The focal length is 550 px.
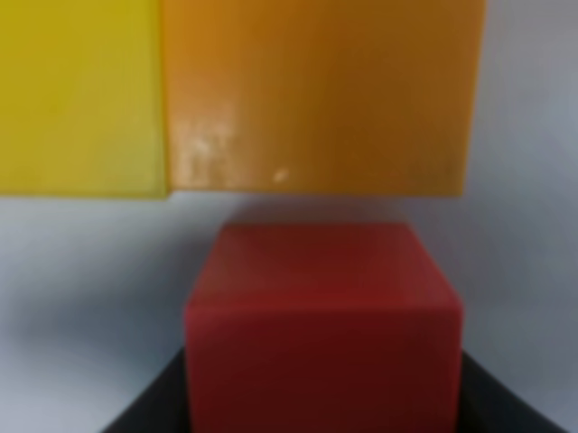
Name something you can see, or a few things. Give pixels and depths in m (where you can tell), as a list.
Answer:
- orange block [321,94]
- red block [323,325]: 0.083 m

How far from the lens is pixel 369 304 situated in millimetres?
83

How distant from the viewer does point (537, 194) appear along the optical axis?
109 millimetres

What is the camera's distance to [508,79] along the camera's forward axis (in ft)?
0.339

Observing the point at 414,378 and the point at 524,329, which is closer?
the point at 414,378

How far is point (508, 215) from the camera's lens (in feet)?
0.360

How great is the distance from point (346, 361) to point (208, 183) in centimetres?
3.5

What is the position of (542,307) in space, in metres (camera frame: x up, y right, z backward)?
(-0.019, 0.052, -0.114)

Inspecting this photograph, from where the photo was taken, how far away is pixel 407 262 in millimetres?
96

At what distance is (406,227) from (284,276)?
32mm

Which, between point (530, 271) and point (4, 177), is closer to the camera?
point (4, 177)

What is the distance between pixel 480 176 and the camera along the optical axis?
0.108m

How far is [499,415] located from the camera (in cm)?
9.3

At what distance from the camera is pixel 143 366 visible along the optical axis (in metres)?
0.110

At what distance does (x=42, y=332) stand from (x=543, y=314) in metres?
0.105

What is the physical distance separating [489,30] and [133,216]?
77 millimetres

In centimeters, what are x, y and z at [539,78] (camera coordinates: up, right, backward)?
(2.6, 4.6, -10.3)
